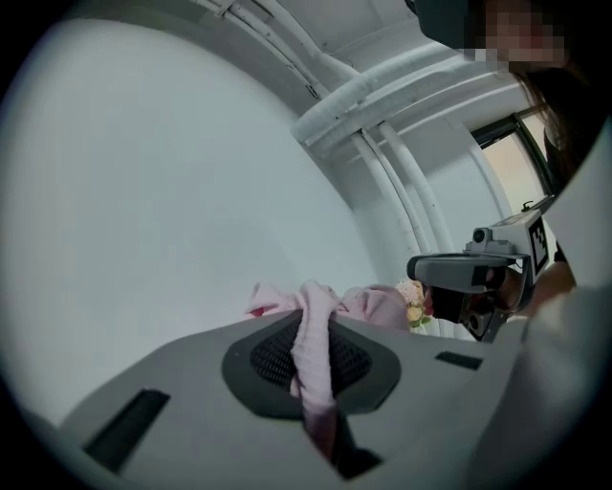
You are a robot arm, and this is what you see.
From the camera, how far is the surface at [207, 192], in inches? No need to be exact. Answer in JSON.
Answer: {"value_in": 10}
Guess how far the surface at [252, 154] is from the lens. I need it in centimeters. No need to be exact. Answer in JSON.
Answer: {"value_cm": 40}
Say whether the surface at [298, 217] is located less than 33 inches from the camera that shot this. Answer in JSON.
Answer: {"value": true}
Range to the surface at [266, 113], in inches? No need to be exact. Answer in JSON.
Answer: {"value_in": 24}
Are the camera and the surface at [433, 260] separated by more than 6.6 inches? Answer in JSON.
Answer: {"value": false}
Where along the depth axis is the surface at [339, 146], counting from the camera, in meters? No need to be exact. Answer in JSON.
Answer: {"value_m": 1.00}
